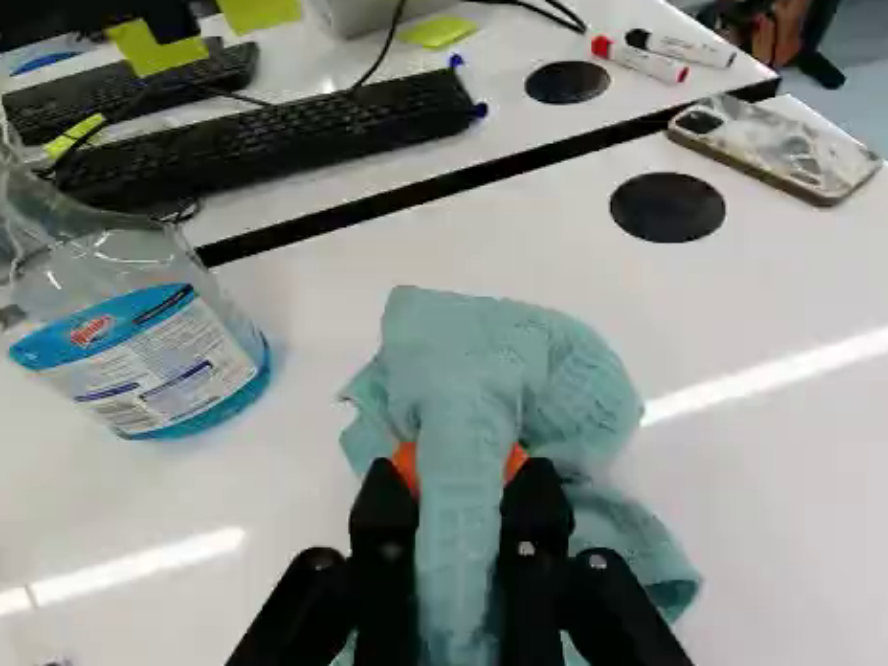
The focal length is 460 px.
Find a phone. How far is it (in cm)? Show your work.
Location: (777, 150)
Opposite edges: (689, 105), (863, 184)
Apparent span = sqrt((863 - 689)**2 + (184 - 105)**2) = 191 px
Actual span ~ 16.3 cm
Distance from the camera = focal length * actual span / apparent span = 460 * 16.3 / 191 = 39.3 cm
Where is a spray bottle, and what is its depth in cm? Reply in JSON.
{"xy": [134, 284], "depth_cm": 22.8}
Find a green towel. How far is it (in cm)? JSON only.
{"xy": [487, 372], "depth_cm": 14.7}
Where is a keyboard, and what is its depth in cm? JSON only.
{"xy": [268, 125], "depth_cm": 46.6}
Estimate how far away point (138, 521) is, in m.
0.276
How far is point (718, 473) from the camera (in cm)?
25.7
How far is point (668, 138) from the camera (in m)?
0.426
